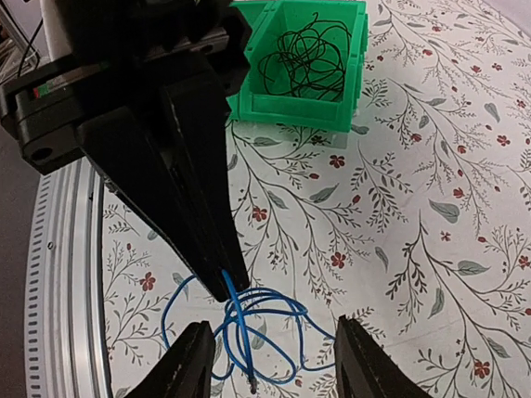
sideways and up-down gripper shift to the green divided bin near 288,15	right: 1.1 inches; up: 4.5 inches
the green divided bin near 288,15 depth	15.4 inches
